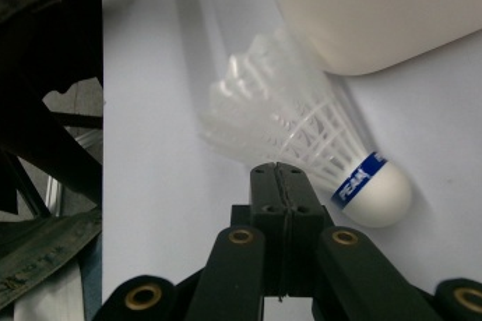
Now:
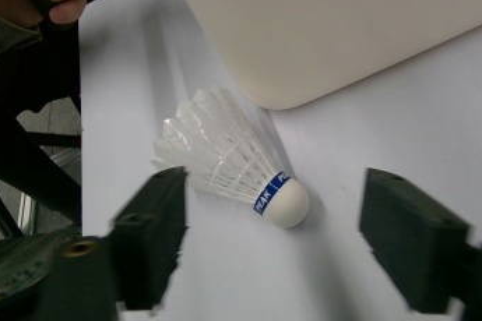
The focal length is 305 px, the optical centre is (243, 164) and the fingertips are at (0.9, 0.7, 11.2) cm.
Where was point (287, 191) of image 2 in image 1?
[385, 179]
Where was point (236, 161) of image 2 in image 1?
[311, 133]
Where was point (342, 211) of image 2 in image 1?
[452, 212]
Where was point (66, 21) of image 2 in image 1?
out of view
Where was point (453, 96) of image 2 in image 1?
out of view
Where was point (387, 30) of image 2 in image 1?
out of view
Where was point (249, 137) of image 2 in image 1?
[328, 103]
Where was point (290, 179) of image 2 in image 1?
[386, 162]
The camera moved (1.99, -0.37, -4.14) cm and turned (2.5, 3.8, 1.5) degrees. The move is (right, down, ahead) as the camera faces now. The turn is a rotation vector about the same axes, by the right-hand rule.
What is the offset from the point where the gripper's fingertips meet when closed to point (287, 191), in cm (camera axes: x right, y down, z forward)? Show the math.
Same point in image 1: (385, 179)
Lens distortion: small
With the camera's turn undone = (385, 179) rotated by (-2.5, -3.8, -1.5) degrees = (362, 188)
Parallax in x = 362 - 287 = 75 px
Pixels from centre = 362 - 243 = 119 px
Depth = (focal length × move right - pixels from centre × move ahead) / parallax = (305 × 1.99 - 119 × (-4.14)) / 75 = (606.95 - (-492.66)) / 75 = 1099.61 / 75 = 14.7 cm
Right of the camera = (x - centre x) × depth / focal length = (287 - 243) × 14.7 / 305 = 2.1 cm
Down from the camera = (y - centre y) × depth / focal length = (191 - 164) × 14.7 / 305 = 1.3 cm
From the fingertips = (right, down, depth) - fingertips = (2.1, 1.3, 14.7) - (0.9, 0.7, 11.2) = (1.2, 0.6, 3.5) cm
Would closing now pinch that exact spot? no
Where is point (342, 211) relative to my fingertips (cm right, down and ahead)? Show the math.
Same point in image 1: (452, 212)
Lens distortion: small
With the camera's turn undone = (452, 212) rotated by (-2.5, -3.8, -1.5) degrees = (426, 218)
Parallax in x = 426 - 342 = 84 px
Pixels from centre = 426 - 243 = 183 px
Depth = (focal length × move right - pixels from centre × move ahead) / parallax = (305 × 1.99 - 183 × (-4.14)) / 84 = (606.95 - (-757.62)) / 84 = 1364.57 / 84 = 16.2 cm
Right of the camera = (x - centre x) × depth / focal length = (342 - 243) × 16.2 / 305 = 5.3 cm
Down from the camera = (y - centre y) × depth / focal length = (211 - 164) × 16.2 / 305 = 2.5 cm
From the fingertips = (right, down, depth) - fingertips = (5.3, 2.5, 16.2) - (0.9, 0.7, 11.2) = (4.4, 1.8, 5.0) cm
Would closing now pinch that exact spot? no
